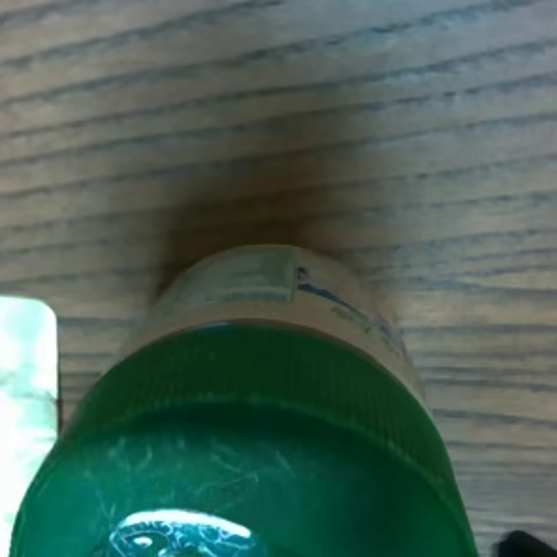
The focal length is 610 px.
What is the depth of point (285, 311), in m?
0.097
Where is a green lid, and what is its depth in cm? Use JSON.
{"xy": [241, 544], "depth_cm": 7.4}
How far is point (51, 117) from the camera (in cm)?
14.5
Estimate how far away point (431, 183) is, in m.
0.142
